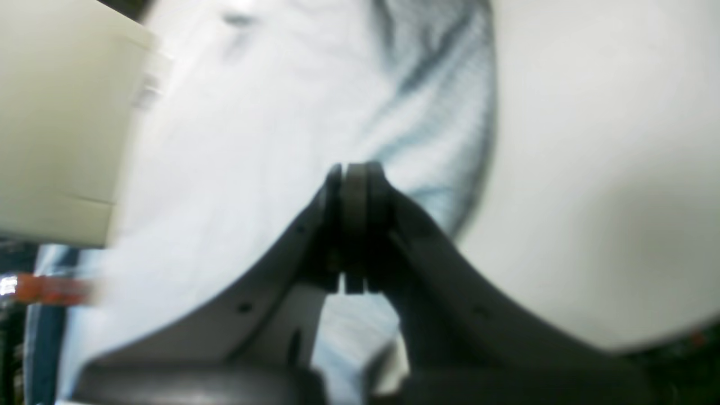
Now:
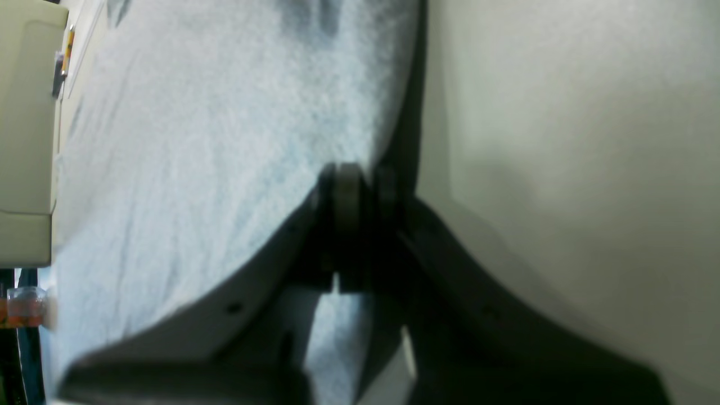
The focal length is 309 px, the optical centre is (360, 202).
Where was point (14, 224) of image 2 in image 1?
[80, 209]
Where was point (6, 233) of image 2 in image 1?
[73, 215]
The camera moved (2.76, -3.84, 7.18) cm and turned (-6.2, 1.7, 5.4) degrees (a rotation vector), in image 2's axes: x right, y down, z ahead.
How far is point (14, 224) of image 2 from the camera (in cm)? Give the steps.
In image 1: (80, 209)
Lens distortion: too large to triangulate
Depth by eye ≈ 55.2 cm
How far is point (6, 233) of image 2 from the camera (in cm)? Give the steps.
In image 1: (73, 215)
Lens distortion: too large to triangulate
Depth by eye ≈ 54.3 cm
